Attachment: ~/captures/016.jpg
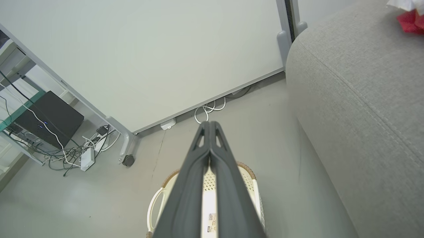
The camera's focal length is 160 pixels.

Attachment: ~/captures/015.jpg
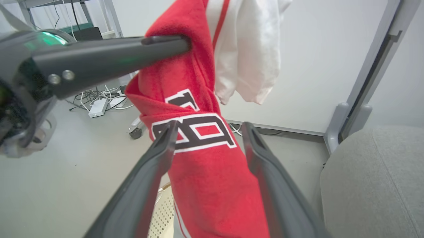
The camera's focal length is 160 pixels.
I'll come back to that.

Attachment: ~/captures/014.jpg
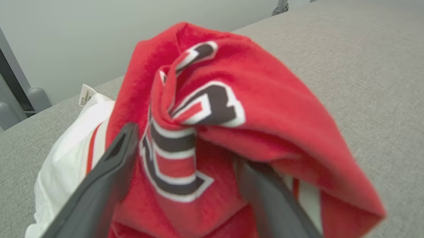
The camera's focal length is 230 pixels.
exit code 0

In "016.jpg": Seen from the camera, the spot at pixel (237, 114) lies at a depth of 31.1 inches.
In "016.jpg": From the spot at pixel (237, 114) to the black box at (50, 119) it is 78.6 inches.
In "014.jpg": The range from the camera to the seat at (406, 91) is 12.1 inches.
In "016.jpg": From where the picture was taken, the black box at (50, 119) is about 64.1 inches away.
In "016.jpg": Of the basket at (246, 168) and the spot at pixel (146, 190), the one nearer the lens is the basket at (246, 168).
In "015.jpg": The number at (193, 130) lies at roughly 3.9 inches from the camera.
